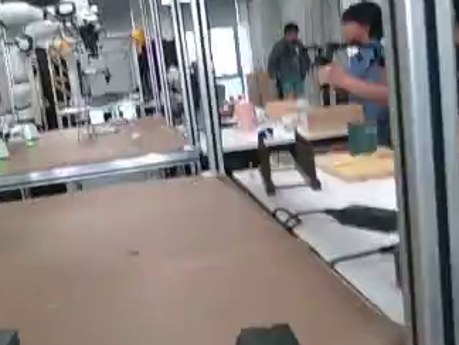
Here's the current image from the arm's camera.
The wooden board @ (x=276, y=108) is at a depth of 292.7 cm.
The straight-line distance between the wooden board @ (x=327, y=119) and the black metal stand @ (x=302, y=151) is 104.4 cm.
